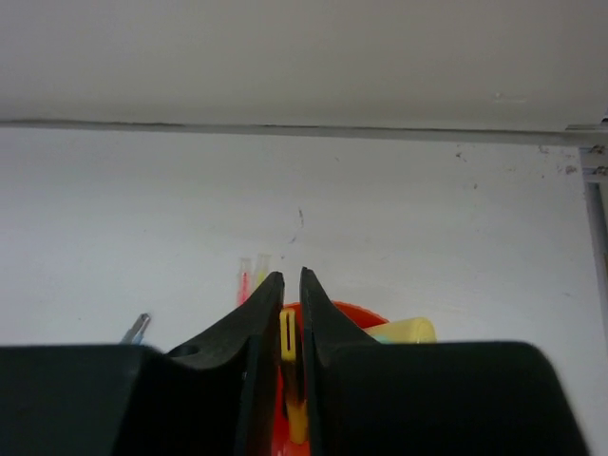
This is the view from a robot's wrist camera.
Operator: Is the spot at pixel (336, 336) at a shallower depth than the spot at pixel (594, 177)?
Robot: Yep.
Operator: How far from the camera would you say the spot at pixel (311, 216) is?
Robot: Roughly 38.9 centimeters.
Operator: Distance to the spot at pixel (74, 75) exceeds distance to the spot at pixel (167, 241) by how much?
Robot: Roughly 12.1 centimeters.
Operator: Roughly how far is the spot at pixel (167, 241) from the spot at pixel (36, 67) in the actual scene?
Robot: Roughly 36.9 centimeters.
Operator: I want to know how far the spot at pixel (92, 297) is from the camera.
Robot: Roughly 38.7 centimeters.
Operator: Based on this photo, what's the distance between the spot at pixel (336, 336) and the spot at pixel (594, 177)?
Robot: Roughly 38.6 centimeters.
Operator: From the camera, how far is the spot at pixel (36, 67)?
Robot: Roughly 53.9 centimeters.
